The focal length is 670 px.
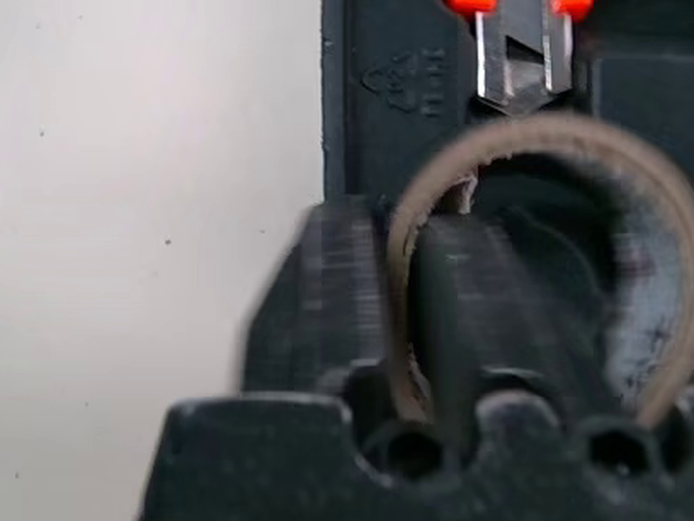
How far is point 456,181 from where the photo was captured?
119 mm

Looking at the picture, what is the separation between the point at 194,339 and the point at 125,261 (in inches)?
0.87

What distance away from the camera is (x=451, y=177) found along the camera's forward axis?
11.8 centimetres

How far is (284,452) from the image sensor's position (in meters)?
0.060

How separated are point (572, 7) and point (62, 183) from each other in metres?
0.111

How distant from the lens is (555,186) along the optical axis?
0.406ft

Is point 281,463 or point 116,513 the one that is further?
point 116,513

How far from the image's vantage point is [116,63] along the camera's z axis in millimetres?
144

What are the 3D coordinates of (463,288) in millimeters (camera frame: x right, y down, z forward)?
(14, 3, 79)

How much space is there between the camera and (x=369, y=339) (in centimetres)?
7.1

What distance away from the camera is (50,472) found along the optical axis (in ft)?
0.449

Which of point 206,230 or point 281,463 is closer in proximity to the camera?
point 281,463

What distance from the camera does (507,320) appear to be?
0.074 m

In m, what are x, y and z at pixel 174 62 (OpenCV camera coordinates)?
(-0.038, -0.044, 0.144)

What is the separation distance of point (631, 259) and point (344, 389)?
2.62 inches

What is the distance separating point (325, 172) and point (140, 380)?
57 millimetres

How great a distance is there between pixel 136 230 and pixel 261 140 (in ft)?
0.106

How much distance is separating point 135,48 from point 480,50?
0.075 metres

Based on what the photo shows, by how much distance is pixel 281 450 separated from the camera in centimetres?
6.0

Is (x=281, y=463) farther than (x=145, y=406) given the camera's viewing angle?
No

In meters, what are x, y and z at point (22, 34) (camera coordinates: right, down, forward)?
(-0.073, -0.050, 0.145)
